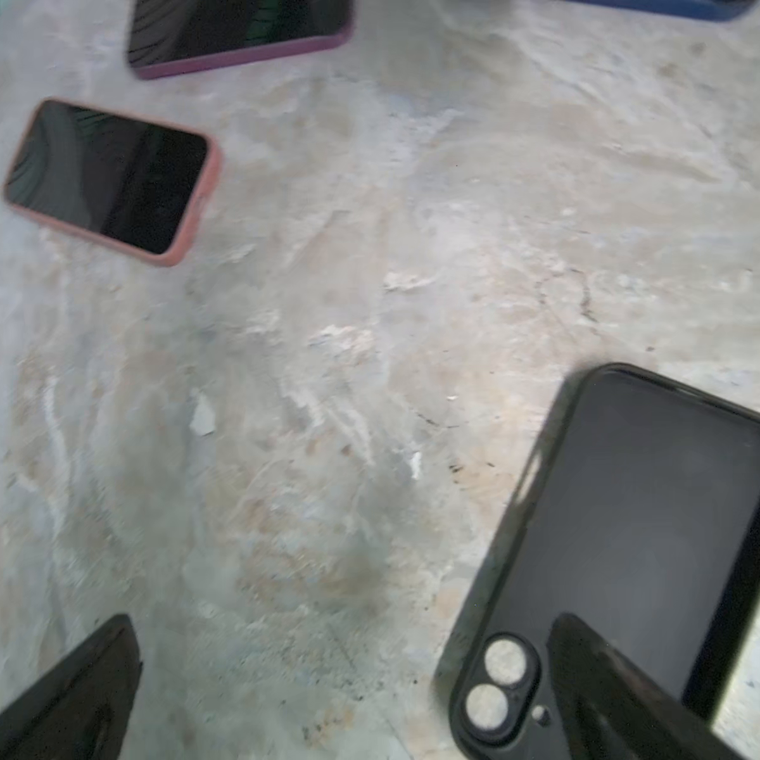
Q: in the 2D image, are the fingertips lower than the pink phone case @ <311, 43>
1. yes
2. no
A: 1
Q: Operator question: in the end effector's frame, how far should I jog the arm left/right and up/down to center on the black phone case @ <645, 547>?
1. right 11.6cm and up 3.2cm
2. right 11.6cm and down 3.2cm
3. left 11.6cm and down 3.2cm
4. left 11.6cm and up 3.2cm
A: 2
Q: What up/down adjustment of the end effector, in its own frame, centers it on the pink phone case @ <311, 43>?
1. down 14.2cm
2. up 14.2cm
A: 2
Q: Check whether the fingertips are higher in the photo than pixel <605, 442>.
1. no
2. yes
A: 1
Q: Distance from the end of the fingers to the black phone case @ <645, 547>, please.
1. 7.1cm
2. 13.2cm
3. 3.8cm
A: 2
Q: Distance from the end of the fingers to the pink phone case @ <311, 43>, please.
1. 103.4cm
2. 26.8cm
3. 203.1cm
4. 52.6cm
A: 2
